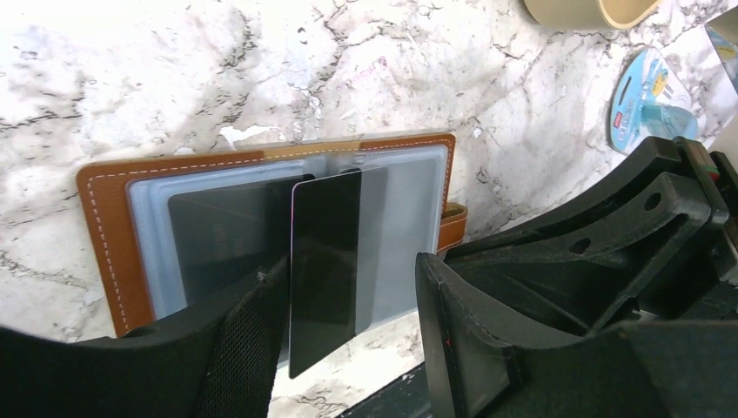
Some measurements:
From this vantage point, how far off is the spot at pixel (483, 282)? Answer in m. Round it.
Roughly 0.20 m.
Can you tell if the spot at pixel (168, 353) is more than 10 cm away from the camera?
No.
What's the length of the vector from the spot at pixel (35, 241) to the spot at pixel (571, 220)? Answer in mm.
Estimated: 211 mm.
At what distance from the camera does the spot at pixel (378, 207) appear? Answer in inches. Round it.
The camera is 7 in from the spot at pixel (378, 207).
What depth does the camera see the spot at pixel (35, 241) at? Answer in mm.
114 mm, roughly.
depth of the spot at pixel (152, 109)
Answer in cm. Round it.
Somewhere near 12 cm.
